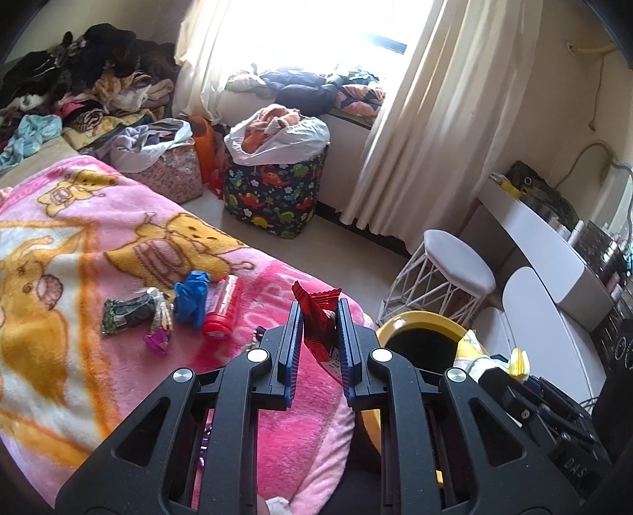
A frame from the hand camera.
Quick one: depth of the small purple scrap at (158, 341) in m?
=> About 0.197 m
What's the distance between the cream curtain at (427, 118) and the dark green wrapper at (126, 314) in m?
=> About 1.307 m
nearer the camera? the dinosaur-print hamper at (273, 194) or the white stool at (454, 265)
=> The white stool
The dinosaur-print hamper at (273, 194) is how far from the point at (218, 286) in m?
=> About 0.859 m
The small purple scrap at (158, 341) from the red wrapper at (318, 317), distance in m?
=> About 0.193 m
